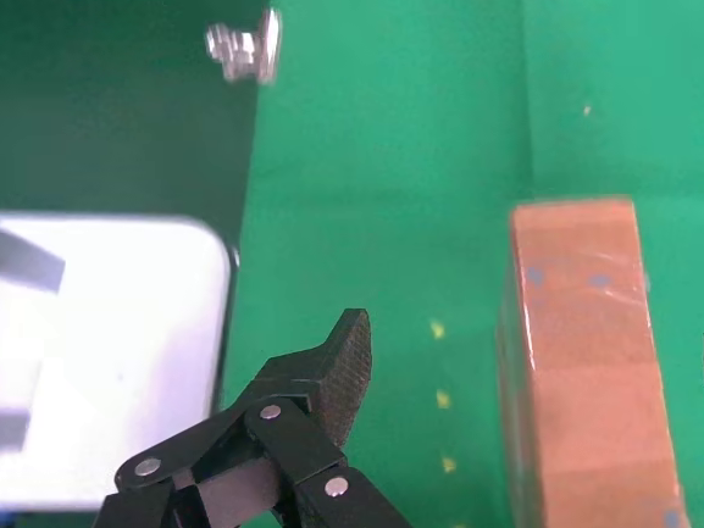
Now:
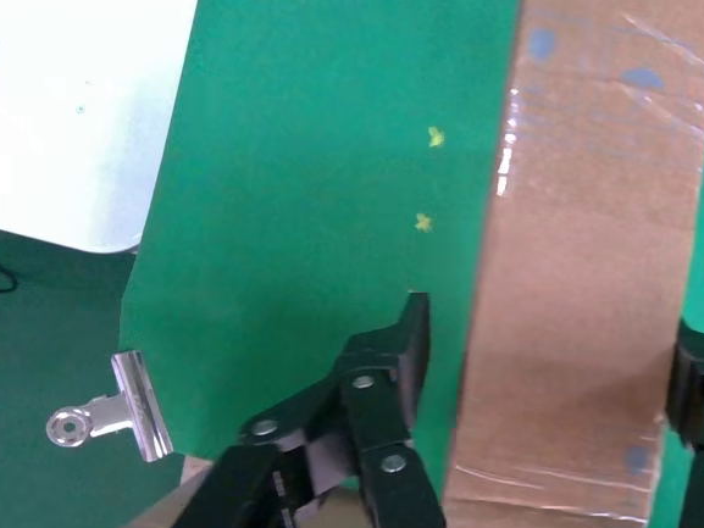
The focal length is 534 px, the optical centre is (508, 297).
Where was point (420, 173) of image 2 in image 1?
[431, 362]
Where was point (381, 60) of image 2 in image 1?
[381, 283]
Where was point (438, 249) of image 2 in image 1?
[460, 420]
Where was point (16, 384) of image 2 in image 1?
out of view
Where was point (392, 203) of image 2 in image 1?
[413, 391]
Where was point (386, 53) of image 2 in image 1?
[384, 277]
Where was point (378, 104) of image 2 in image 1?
[386, 316]
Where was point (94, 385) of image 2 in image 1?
out of view
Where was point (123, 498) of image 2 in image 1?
out of view
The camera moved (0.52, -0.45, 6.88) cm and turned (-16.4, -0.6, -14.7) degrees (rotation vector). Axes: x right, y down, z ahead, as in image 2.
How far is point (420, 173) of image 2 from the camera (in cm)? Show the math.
Match in image 1: (431, 362)
Lens distortion: small
Without the rotation = (431, 362) rotated by (16.4, 0.6, 14.7) degrees = (441, 188)
Shift in x = 441 - 420 = 21 px
Pixels from centre = 441 - 508 = -67 px
Depth = (focal length * move right - pixels from centre * move ahead) / shift = (534 * 0.52 - (-67) * 6.88) / 21 = (277.68 - (-460.96)) / 21 = 738.64 / 21 = 35.2 cm
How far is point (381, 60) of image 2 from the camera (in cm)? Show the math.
Match in image 1: (381, 283)
Lens distortion: small
Without the rotation = (381, 283) rotated by (16.4, 0.6, 14.7) degrees = (408, 93)
Shift in y = 93 - 60 = 33 px
Pixels from centre = 93 - 297 = -204 px
Depth = (focal length * move down - pixels from centre * move ahead) / shift = (534 * (-0.45) - (-204) * 6.88) / 33 = (-240.3 - (-1403.52)) / 33 = 1163.22 / 33 = 35.2 cm
